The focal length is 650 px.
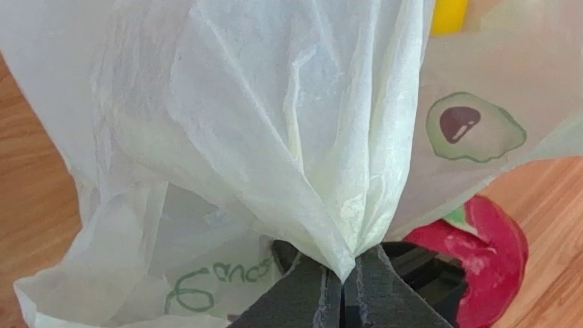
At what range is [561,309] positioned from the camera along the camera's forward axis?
461mm

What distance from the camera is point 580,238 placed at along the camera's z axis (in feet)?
1.563

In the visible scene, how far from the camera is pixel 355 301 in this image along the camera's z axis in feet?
0.327

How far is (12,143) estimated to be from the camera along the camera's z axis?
1.150ft

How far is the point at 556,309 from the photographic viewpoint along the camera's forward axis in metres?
0.459

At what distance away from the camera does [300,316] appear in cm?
9.2
